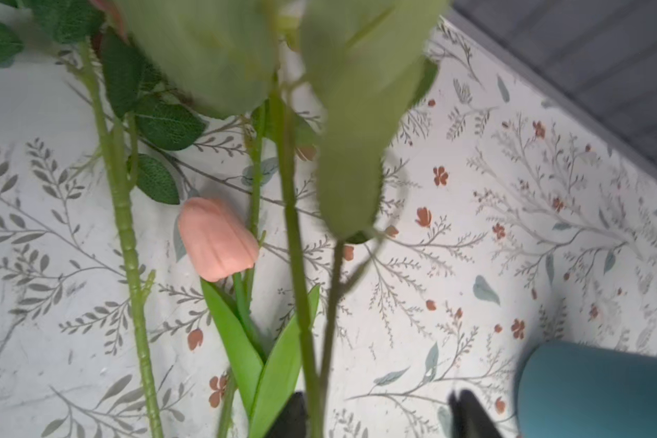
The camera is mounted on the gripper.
What's the hand-relative offset to the stem at pixel (112, 137) in m? Reply in plain English.
0.143m to the left, 0.035m up and 0.129m forward, relative to the hand.

Looking at this photo, what's the depth of the pink tulip at pixel (220, 244) in m? Reply in plain English.
It's about 0.186m away.

Should the TCP slide left or right to align with the pink tulip at pixel (220, 244)? Reply in plain English.
left

